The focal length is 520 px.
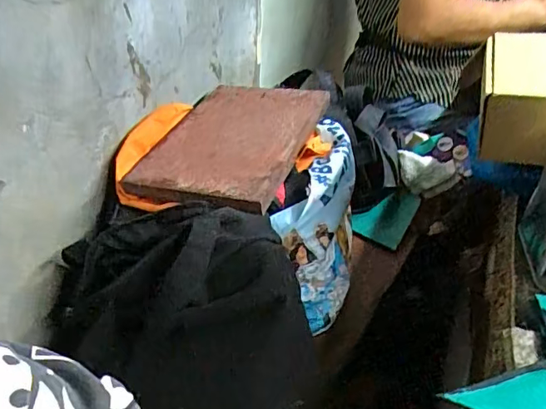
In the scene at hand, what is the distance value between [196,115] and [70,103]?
0.674 ft

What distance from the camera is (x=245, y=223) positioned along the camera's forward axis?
535 mm

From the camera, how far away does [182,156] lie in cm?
64.3

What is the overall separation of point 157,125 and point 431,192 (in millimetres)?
474

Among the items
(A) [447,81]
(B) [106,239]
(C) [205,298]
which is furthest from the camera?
(A) [447,81]

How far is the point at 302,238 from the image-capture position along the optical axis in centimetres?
60.6

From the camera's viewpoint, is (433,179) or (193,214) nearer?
(193,214)

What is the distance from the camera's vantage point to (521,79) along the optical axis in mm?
648

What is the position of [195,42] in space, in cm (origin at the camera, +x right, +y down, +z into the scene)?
(-11.0, -22.8, 72.9)

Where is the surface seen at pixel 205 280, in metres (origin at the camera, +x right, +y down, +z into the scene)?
(-0.066, 0.075, 0.507)

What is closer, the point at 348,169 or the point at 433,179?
the point at 348,169

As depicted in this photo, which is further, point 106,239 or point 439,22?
point 439,22

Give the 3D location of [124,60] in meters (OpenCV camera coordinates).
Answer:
(-0.183, -0.178, 0.636)

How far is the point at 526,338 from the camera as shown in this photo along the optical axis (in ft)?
1.231

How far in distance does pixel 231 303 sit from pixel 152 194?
0.596 feet

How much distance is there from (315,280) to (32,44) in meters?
0.400

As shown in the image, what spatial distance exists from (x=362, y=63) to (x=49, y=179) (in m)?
0.762

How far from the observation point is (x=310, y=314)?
64.5cm

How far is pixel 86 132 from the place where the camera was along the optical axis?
1.970 feet

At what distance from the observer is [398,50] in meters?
1.063

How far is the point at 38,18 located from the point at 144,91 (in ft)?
0.637

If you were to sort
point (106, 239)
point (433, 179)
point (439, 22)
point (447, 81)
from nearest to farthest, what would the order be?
1. point (106, 239)
2. point (433, 179)
3. point (439, 22)
4. point (447, 81)

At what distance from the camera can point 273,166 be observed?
602 mm
